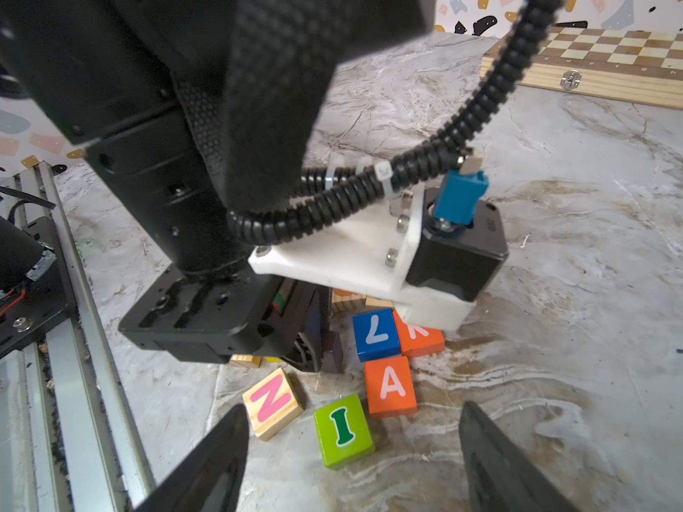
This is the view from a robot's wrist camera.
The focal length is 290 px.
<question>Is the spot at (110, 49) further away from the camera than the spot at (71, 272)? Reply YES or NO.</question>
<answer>NO</answer>
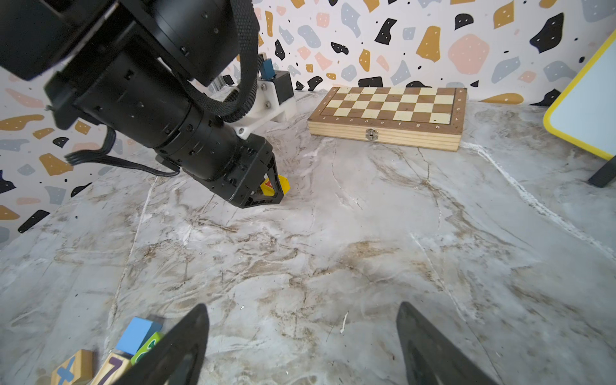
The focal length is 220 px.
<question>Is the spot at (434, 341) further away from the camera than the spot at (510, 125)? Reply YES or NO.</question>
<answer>NO</answer>
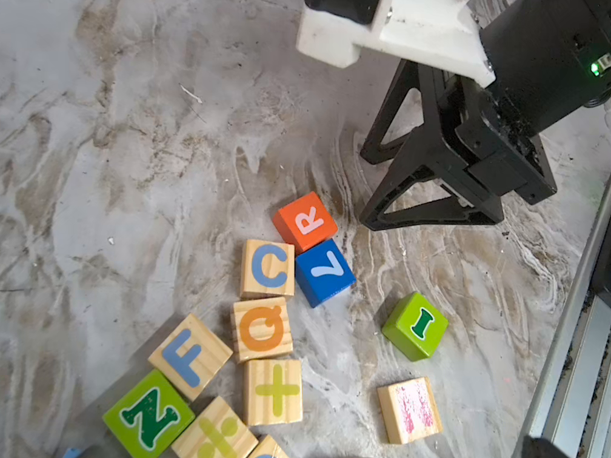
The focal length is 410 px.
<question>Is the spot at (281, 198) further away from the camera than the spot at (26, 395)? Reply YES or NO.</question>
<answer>YES</answer>
